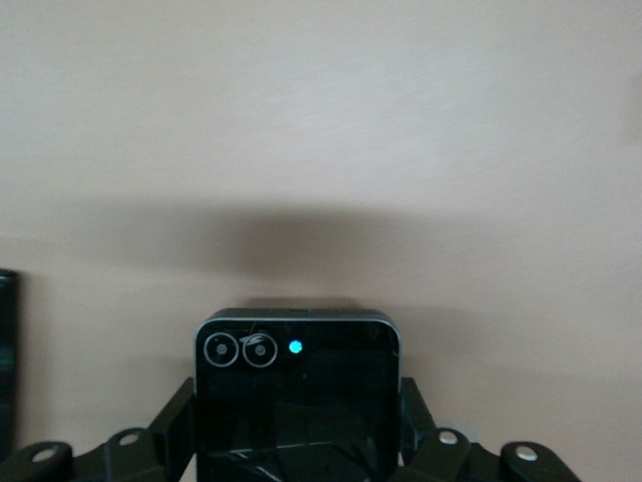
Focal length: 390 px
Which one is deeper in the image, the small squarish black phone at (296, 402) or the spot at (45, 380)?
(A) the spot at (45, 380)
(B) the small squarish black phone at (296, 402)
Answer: A
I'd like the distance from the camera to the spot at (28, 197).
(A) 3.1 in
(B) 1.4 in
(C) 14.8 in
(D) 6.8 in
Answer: D
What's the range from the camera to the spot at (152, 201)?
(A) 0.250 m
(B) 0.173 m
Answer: B
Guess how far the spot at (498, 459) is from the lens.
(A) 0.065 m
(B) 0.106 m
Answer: B
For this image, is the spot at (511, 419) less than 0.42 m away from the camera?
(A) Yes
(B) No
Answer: A
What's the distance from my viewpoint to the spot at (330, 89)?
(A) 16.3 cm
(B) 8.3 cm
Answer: A
